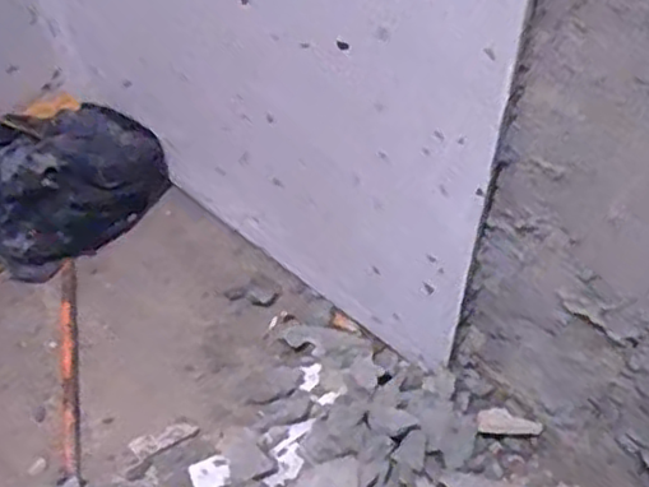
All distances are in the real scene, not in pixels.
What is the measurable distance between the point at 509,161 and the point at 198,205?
17.87 inches

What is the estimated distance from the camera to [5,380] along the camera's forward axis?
0.829 metres

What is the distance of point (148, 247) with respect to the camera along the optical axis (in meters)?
0.923

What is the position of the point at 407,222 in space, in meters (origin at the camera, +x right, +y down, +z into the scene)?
(0.067, -0.017, 0.682)

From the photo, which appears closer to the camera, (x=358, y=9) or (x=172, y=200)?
(x=358, y=9)

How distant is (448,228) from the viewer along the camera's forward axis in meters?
0.643

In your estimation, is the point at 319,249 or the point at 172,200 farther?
the point at 172,200

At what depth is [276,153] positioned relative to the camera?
2.601ft

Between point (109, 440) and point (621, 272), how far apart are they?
1.561 feet

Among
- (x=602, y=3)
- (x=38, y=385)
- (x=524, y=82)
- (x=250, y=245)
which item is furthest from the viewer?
(x=250, y=245)

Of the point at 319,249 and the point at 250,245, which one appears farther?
the point at 250,245

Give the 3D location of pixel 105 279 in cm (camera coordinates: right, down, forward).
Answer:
(-23.7, 3.9, 90.0)

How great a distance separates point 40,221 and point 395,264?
1.311ft

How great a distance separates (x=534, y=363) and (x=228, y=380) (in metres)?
0.290

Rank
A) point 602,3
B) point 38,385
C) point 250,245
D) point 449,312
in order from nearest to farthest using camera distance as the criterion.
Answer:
1. point 602,3
2. point 449,312
3. point 38,385
4. point 250,245

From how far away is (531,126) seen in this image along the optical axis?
1.788 ft

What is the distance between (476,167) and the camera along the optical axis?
0.585 meters

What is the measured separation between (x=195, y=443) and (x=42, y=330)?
22.0 centimetres

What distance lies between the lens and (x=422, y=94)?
22.69 inches

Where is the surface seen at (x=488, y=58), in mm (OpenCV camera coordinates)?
(100, -113, 516)

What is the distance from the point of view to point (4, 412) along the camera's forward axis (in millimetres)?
806

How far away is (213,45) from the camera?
0.749 m

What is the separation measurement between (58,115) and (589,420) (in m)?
0.684
